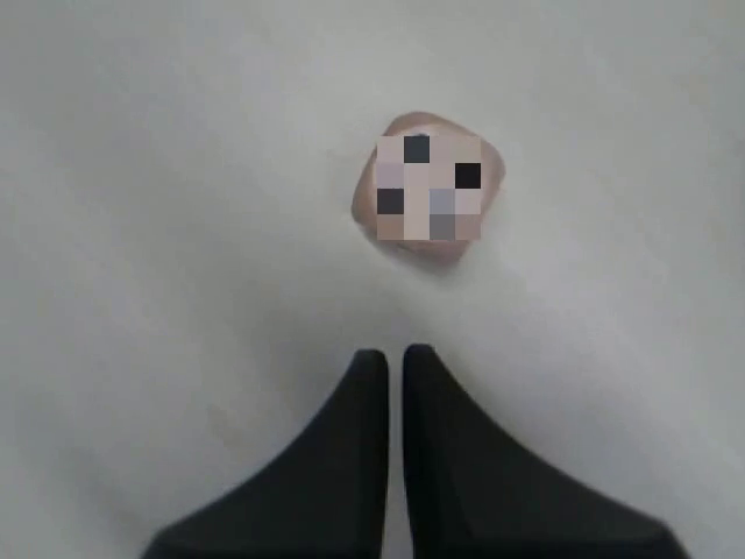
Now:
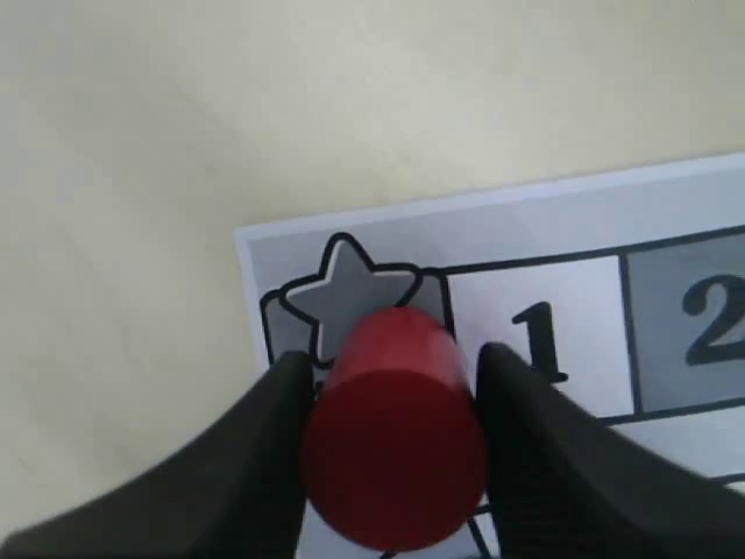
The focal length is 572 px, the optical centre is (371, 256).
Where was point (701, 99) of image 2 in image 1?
out of view
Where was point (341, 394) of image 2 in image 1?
moved
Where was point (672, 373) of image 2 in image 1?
out of view
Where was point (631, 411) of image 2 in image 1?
out of view
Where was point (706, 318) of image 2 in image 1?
out of view
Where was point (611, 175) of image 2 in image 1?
out of view
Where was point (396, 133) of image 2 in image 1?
out of view
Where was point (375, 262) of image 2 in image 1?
out of view
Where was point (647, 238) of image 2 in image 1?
out of view
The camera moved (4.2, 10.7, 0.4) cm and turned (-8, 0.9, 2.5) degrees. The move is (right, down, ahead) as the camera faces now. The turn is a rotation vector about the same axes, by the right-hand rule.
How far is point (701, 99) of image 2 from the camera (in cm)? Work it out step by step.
Match in image 1: out of view, so can't triangulate
Depth ≈ 14.9 cm
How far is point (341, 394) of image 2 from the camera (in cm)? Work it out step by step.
Match in image 1: it moved, so can't triangulate
Depth ≈ 10.2 cm
